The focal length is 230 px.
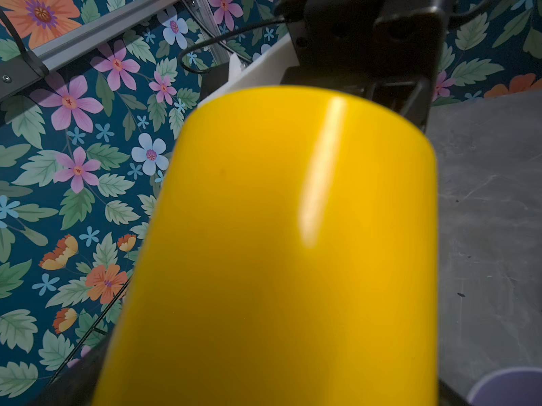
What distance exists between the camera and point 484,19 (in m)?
0.46

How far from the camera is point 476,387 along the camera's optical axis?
0.462 feet

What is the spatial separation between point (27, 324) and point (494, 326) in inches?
24.90

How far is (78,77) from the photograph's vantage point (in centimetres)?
38.2

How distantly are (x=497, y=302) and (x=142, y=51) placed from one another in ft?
2.30

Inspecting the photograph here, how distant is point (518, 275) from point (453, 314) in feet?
0.27

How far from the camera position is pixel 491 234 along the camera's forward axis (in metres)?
0.32

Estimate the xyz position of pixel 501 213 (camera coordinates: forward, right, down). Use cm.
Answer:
(32.8, 29.8, 1.3)

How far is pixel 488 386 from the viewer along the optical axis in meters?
0.14

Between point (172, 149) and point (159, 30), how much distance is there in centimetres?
25.4

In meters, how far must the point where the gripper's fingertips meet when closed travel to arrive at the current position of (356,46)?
0.12

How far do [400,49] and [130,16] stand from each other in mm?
558

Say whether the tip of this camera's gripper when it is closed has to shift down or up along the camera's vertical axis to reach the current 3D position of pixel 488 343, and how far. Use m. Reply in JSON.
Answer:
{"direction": "down", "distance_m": 0.079}

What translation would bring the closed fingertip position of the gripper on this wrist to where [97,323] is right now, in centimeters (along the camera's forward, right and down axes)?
(32.1, -33.2, 17.0)

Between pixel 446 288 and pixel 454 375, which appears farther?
pixel 446 288

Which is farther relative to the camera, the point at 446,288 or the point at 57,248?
the point at 57,248

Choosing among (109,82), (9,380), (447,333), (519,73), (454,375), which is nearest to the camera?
(454,375)

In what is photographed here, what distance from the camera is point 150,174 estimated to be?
1.647 feet

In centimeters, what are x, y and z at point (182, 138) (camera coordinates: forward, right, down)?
(5.8, -2.4, -1.6)

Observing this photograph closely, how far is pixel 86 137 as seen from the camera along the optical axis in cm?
39.7

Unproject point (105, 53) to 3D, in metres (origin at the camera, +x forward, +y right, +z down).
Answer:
(0.417, -0.325, -0.274)

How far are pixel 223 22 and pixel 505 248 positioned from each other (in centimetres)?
71.9

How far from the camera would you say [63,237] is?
368 millimetres

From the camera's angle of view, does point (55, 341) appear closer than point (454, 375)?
No

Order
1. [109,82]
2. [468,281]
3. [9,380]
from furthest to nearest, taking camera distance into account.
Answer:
[109,82], [9,380], [468,281]

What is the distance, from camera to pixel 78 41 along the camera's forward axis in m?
0.35

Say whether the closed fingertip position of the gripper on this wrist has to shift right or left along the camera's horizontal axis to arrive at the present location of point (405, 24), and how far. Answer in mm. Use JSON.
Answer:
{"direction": "right", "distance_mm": 54}
